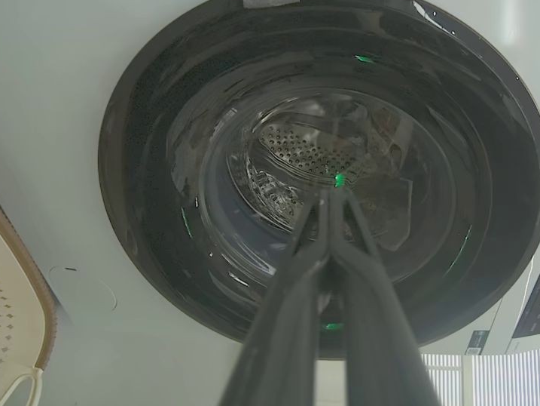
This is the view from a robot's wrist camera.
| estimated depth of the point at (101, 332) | 0.702 m |
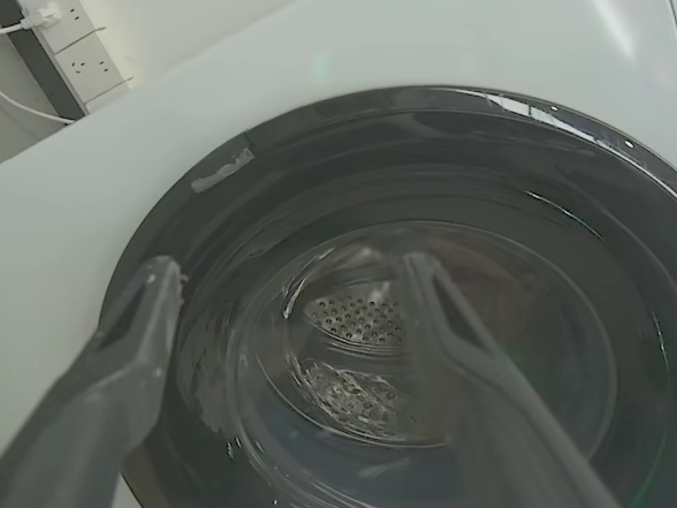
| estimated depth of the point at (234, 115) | 0.381 m |
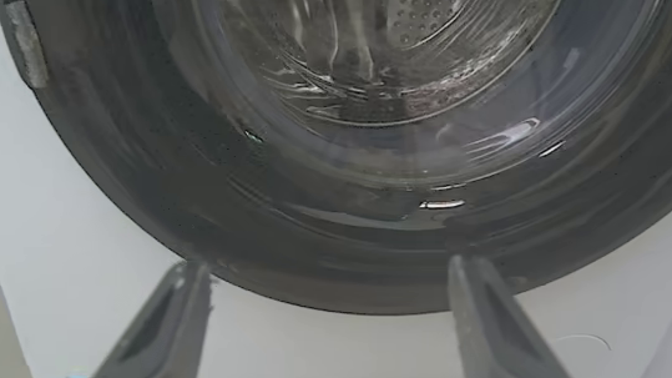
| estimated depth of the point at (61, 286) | 0.465 m |
